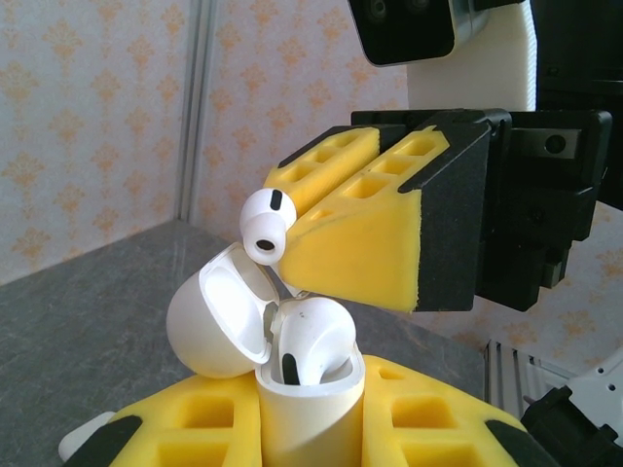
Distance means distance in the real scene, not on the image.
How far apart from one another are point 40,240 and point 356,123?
65.9cm

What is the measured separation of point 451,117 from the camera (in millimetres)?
127

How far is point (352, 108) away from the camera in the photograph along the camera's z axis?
2.307 ft

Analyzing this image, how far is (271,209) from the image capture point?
9.7 centimetres

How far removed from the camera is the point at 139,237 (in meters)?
0.775

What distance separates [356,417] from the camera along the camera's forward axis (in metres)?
0.068

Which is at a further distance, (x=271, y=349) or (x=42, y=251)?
(x=42, y=251)

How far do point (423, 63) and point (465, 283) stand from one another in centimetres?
9.2

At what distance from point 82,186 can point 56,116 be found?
0.424 ft

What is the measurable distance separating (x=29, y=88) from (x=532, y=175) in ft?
2.125

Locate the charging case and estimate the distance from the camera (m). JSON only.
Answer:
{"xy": [310, 413], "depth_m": 0.064}

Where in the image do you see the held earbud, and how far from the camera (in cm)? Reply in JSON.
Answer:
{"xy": [265, 227], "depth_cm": 9.1}

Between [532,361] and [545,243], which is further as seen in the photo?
[532,361]

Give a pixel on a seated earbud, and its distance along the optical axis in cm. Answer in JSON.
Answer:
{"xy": [313, 336], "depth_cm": 7.1}

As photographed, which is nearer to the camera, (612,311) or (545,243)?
(545,243)

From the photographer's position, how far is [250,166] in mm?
829

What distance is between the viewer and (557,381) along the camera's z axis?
655 millimetres

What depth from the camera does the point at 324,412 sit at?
0.064 metres

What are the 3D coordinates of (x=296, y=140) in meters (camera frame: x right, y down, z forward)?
(-0.021, -0.188, 0.768)

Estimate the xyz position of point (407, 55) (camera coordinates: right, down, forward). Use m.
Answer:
(0.036, -0.063, 0.135)
